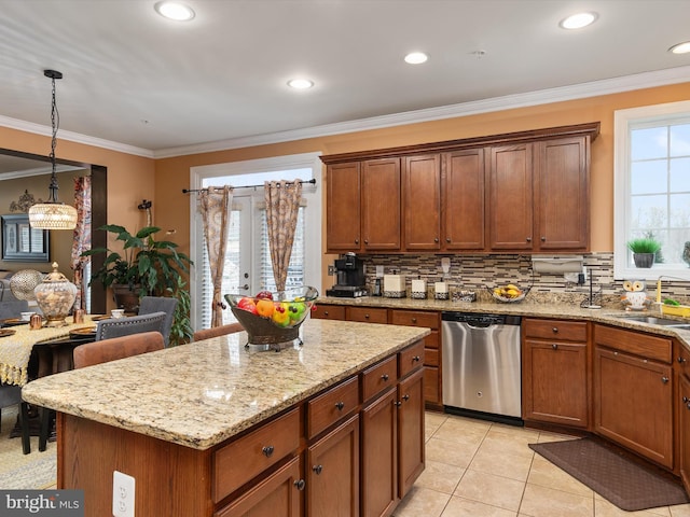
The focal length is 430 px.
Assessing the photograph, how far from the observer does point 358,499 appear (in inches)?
70.5

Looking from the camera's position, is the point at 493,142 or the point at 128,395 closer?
the point at 128,395

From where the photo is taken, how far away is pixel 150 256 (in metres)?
5.19

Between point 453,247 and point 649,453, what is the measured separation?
197cm

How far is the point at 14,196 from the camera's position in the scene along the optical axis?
7.48m

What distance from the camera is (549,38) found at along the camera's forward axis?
110 inches

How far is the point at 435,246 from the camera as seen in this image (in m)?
3.91

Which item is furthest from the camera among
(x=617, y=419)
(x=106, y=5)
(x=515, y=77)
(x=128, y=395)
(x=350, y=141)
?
(x=350, y=141)

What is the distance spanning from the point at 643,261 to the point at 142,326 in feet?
12.3

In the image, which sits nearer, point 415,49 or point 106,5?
point 106,5

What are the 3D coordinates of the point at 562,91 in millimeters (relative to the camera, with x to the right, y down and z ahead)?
(1825, -1409, 3648)

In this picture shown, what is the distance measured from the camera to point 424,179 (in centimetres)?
395

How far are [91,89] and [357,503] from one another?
375cm

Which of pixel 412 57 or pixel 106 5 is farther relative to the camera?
pixel 412 57

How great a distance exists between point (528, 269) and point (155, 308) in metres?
3.37

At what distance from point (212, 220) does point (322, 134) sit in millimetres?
1741

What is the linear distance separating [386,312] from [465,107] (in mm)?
2040

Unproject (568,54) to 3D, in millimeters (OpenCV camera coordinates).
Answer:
(1560, -1424, 3027)

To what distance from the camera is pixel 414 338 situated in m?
2.30

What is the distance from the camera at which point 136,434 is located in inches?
46.9

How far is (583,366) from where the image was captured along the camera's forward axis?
3.12m

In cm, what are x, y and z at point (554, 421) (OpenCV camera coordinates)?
(156, 121, 322)

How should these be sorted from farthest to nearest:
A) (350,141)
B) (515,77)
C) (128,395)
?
(350,141) → (515,77) → (128,395)
